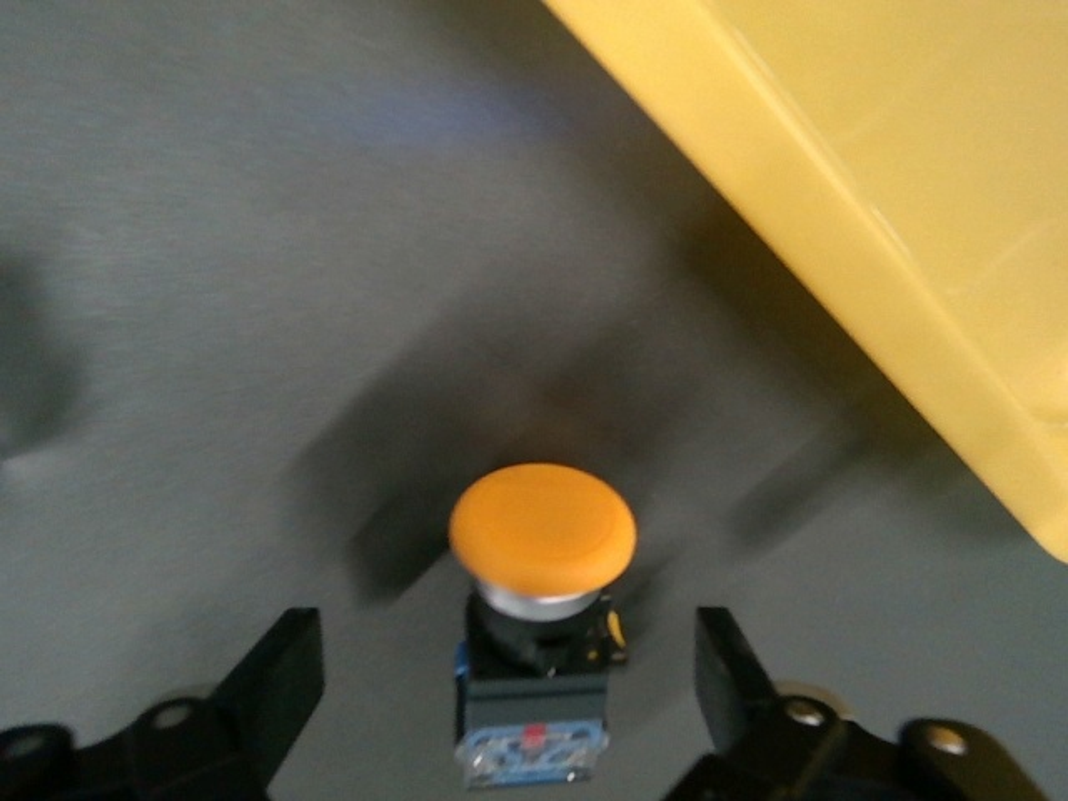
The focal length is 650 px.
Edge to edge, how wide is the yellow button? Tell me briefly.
About 40 millimeters across.
